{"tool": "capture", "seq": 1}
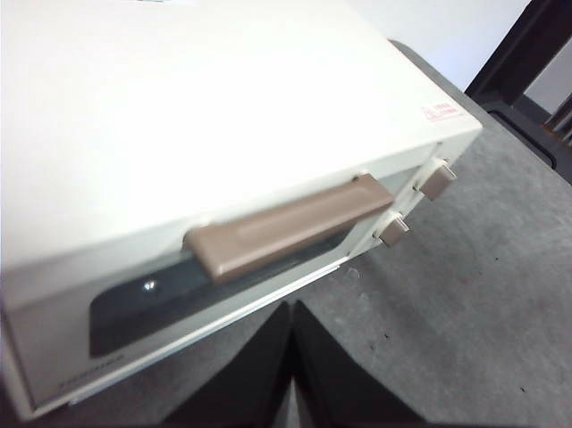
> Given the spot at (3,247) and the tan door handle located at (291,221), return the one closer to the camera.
Comparing how far the spot at (3,247) and the tan door handle located at (291,221) are from the camera, the nearer is the spot at (3,247).
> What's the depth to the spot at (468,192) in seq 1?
The spot at (468,192) in seq 1 is at a depth of 67.0 centimetres.
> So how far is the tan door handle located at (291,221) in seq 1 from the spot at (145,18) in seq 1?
In the real scene, the tan door handle located at (291,221) in seq 1 and the spot at (145,18) in seq 1 are separated by 17.5 centimetres, point to point.
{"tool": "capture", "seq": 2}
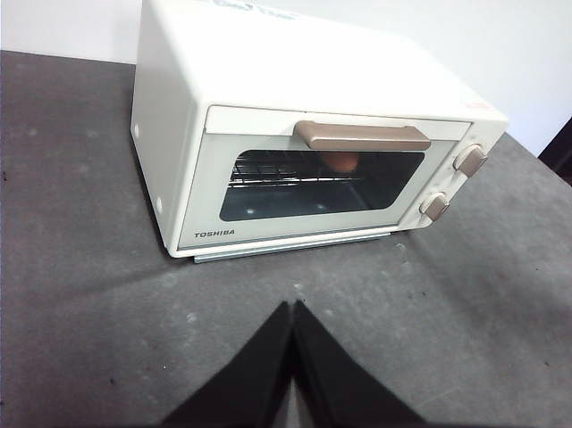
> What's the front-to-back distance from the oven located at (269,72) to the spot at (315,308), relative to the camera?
The difference in camera distance, the spot at (315,308) minus the oven located at (269,72), is 10.0 centimetres.
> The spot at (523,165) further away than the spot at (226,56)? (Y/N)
Y
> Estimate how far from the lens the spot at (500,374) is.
The spot at (500,374) sits 46.2 centimetres from the camera.
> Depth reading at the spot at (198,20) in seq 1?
Measured from the camera, the spot at (198,20) in seq 1 is 29.4 centimetres away.
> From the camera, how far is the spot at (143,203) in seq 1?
The camera is separated from the spot at (143,203) in seq 1 by 17.6 centimetres.
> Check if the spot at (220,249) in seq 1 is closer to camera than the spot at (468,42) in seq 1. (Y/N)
Y
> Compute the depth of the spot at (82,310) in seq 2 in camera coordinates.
The z-distance from the camera to the spot at (82,310) in seq 2 is 35.5 centimetres.
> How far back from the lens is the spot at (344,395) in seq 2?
Judging by eye, the spot at (344,395) in seq 2 is 7.1 centimetres from the camera.
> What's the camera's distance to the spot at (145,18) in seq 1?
The spot at (145,18) in seq 1 is at a depth of 27.2 centimetres.
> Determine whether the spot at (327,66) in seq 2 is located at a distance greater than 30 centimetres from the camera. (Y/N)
Y
